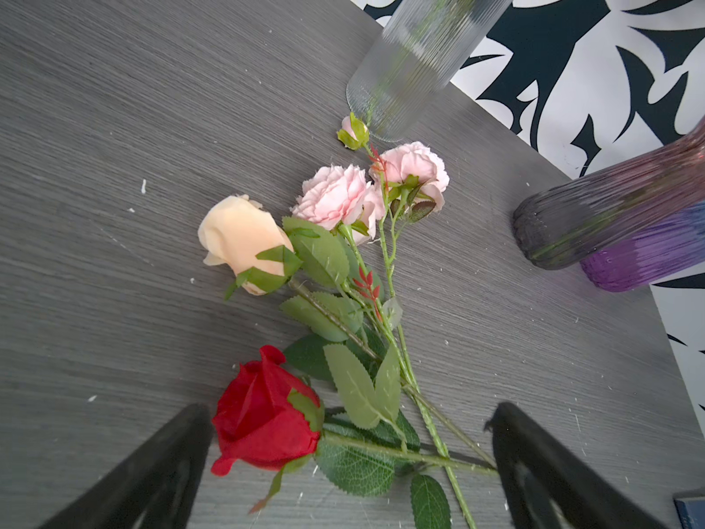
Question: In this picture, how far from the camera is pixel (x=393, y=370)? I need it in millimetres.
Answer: 221mm

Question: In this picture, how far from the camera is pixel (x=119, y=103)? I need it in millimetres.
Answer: 201mm

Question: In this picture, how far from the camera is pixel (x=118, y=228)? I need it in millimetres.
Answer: 179mm

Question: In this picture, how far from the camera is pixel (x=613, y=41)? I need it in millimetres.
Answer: 442mm

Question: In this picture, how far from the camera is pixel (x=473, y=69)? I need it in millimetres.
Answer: 494mm

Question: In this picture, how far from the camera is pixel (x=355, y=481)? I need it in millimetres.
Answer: 198mm

